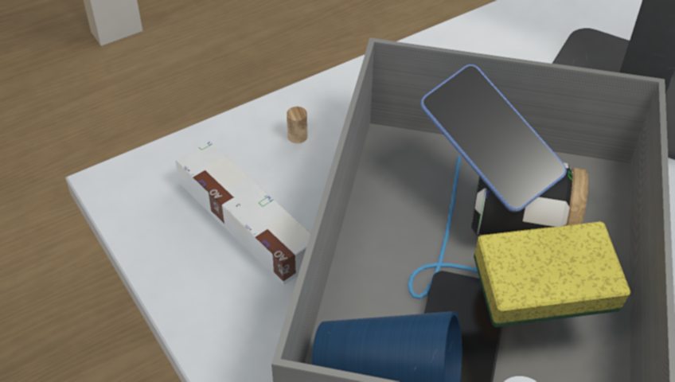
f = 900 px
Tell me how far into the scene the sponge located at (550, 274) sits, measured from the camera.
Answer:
about 0.758 meters
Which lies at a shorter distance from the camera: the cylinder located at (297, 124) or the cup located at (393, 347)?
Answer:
the cup
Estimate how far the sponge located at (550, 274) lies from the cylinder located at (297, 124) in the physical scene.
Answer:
about 0.349 meters
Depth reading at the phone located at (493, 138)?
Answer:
about 0.860 meters
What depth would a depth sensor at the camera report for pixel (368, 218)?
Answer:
about 0.931 meters
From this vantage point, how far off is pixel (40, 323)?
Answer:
about 1.803 meters
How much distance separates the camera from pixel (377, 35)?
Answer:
about 2.423 meters
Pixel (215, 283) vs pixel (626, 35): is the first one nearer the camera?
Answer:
yes
